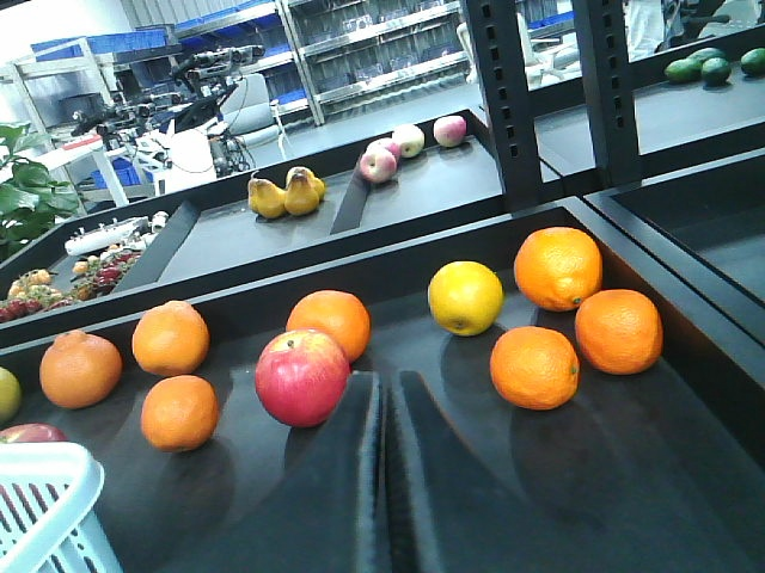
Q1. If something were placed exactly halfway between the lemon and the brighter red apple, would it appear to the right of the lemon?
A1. No

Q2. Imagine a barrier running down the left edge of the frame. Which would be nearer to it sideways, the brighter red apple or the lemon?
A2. The brighter red apple

